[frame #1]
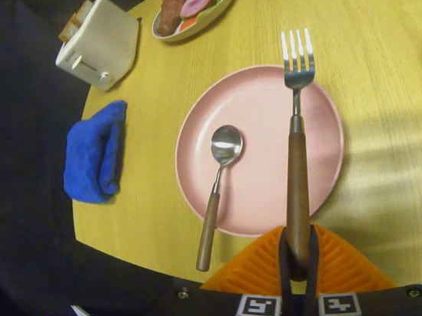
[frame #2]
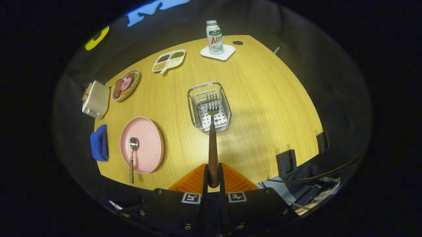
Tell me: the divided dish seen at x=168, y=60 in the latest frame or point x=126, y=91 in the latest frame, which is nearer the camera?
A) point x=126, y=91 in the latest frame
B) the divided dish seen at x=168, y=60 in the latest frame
A)
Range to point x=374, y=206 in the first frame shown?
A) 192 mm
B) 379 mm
A)
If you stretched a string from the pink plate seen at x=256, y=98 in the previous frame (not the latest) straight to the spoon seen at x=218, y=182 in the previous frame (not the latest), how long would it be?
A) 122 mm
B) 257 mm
A)
